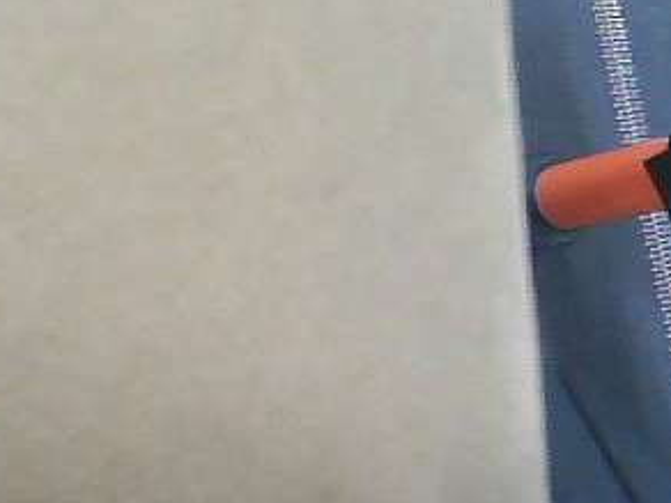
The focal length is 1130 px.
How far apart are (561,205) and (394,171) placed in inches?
18.64

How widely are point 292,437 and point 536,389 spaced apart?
16 millimetres

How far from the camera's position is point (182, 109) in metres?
0.069

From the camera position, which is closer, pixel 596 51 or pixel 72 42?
pixel 72 42

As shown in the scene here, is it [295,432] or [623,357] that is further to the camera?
[623,357]

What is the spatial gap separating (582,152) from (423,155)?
0.537 m

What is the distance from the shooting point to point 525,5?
0.585 meters

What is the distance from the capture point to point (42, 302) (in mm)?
70

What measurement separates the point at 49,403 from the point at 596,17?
570 mm

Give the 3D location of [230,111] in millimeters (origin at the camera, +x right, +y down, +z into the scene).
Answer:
(-6, -9, 70)

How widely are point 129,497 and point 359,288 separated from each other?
0.064 feet

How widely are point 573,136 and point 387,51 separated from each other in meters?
0.534

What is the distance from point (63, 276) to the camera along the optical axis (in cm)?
7.0

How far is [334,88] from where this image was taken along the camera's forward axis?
0.070 metres

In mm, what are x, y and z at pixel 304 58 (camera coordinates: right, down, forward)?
(-2, -12, 70)

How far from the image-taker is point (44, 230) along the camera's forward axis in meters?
0.069

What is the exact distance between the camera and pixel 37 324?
7.0 cm

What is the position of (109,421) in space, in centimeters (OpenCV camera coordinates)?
(-1.4, 1.1, 7.2)

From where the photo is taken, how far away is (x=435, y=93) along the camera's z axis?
7.2 cm

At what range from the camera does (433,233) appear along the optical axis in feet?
0.241

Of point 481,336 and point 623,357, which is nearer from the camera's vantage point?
point 481,336
